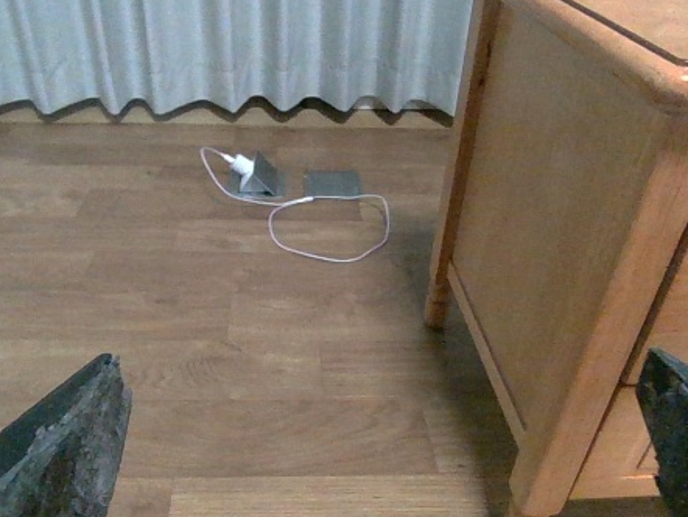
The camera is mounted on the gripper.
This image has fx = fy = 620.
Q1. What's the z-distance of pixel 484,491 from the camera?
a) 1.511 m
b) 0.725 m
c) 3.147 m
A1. b

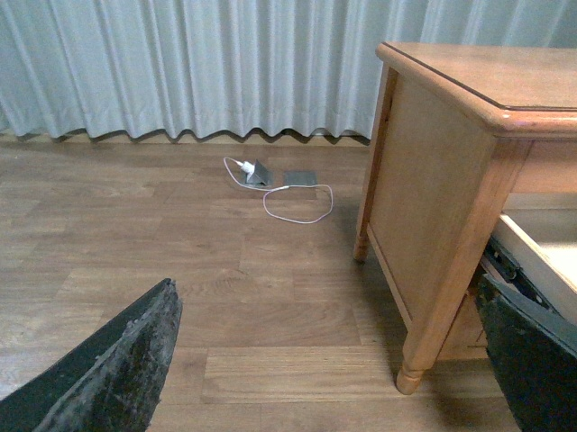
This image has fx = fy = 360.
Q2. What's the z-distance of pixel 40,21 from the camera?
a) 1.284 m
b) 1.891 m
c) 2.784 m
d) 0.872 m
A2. a

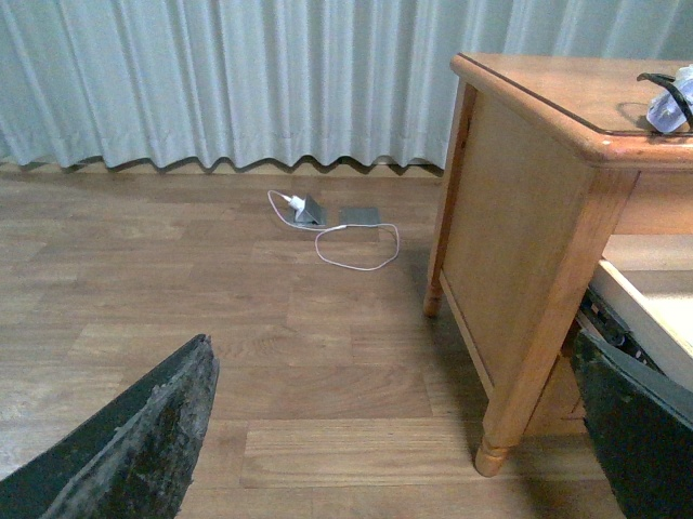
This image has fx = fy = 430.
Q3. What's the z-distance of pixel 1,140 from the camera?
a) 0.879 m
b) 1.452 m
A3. b

